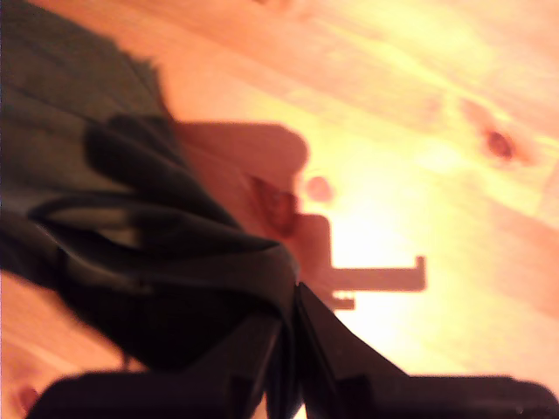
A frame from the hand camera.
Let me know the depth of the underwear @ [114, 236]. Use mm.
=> roughly 218 mm
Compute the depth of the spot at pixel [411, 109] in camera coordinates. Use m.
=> roughly 0.231 m
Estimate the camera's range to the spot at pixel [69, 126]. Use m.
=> roughly 0.217 m
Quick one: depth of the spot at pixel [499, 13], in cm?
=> roughly 23.4 cm
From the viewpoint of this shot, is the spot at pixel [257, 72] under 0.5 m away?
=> yes
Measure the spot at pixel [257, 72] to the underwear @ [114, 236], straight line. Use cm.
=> roughly 12.3 cm
